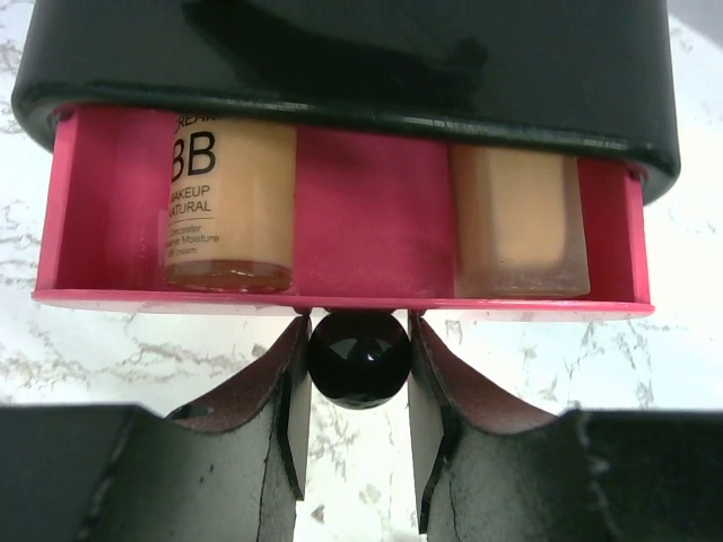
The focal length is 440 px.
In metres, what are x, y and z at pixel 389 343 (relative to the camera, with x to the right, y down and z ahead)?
(0.006, 0.020, 0.125)

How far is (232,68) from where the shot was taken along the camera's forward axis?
0.354ft

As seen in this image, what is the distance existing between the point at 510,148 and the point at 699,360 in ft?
0.93

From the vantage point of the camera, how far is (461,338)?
28.8cm

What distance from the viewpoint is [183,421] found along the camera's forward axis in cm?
6.8

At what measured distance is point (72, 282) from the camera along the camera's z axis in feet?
0.38

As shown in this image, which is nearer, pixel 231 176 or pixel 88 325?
pixel 231 176

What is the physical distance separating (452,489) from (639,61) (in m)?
0.12

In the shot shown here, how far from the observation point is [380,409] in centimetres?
27.5

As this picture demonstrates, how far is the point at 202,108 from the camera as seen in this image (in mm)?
107

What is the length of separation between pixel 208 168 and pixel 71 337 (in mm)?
217

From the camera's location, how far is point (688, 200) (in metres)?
0.33

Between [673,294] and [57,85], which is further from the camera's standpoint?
[673,294]

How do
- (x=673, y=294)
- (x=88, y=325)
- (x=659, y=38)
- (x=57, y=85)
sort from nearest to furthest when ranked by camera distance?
(x=57, y=85)
(x=659, y=38)
(x=88, y=325)
(x=673, y=294)

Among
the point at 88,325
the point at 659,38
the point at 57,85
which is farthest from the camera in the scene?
the point at 88,325

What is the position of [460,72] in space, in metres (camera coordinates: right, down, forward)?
(0.024, -0.052, 0.115)

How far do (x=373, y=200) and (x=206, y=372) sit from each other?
0.593 feet

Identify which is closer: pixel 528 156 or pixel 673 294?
pixel 528 156

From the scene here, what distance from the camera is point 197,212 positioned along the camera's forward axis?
4.25 inches

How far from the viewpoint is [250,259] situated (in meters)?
0.11

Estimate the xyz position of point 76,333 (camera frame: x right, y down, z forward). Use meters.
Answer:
(-0.175, 0.037, 0.263)

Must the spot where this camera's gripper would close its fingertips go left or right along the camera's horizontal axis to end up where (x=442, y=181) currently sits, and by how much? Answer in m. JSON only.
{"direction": "right", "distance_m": 0.026}

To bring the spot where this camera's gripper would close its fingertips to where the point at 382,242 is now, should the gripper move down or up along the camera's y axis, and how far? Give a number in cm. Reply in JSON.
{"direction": "up", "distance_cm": 2.8}

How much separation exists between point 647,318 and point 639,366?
34 millimetres

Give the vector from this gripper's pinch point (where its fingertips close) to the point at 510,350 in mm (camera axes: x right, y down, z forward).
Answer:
(95, 33, 141)

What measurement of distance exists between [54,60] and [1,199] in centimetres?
22.7

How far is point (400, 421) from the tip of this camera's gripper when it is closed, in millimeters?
147
